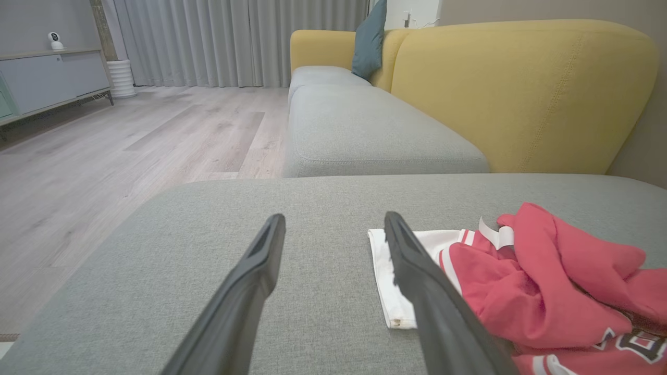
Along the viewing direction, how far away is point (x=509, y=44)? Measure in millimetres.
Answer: 682 millimetres
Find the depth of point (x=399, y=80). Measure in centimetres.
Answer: 143.7 centimetres
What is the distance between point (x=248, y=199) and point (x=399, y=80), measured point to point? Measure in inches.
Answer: 52.8 inches
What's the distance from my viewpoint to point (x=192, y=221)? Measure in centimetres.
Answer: 34.3 centimetres
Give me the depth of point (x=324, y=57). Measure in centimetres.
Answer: 255.8 centimetres
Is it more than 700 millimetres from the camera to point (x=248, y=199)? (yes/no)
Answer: no
